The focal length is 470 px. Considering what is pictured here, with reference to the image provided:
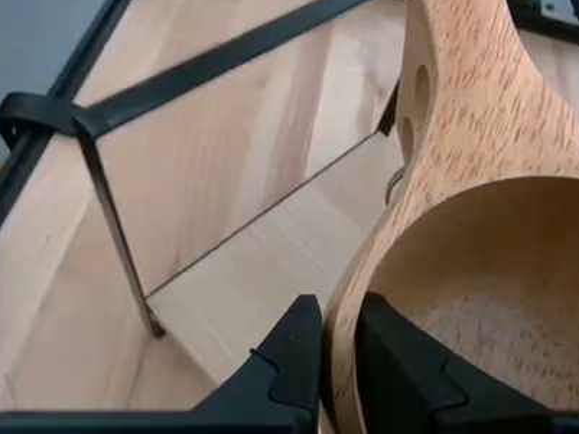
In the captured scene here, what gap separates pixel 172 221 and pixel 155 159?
5.4cm

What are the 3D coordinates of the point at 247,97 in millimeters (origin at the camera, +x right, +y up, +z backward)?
(-34, 98, -386)

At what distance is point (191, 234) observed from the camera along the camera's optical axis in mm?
314

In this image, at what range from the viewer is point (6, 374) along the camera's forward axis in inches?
9.88

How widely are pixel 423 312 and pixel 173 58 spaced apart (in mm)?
343

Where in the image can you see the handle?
(451,59)

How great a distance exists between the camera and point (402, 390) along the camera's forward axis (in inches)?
2.62

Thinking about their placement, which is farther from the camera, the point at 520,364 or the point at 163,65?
the point at 163,65

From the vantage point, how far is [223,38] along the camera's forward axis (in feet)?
1.368

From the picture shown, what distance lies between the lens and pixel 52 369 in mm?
256

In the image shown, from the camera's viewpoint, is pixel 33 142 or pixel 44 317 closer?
pixel 44 317

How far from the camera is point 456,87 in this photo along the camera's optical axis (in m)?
0.110

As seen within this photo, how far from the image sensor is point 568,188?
0.343ft

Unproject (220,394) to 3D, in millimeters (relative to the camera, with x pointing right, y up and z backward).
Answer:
(-9, -24, -61)

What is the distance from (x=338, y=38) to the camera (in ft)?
1.456

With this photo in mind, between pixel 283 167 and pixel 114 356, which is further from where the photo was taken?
pixel 283 167

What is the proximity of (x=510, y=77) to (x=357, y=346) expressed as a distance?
2.92 inches

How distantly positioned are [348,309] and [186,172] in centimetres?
26.7
